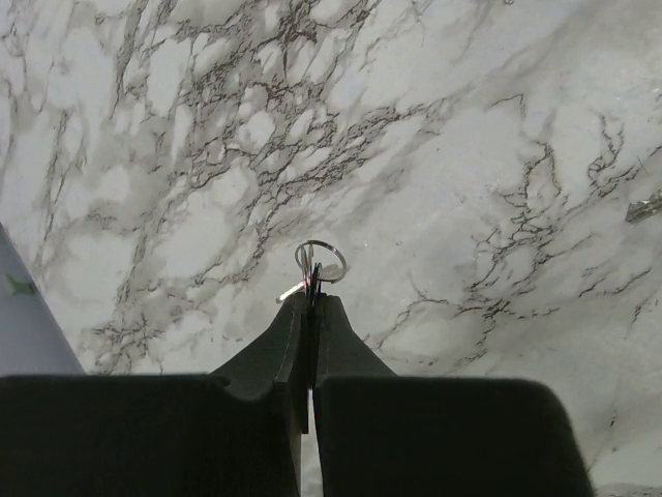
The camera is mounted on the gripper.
camera-nearest of pixel 139,264 and pixel 223,376 - Pixel 223,376
extra depth of pixel 87,245 over pixel 159,122 - 0.056 metres
distance between pixel 87,245 and pixel 18,62 - 0.200 metres
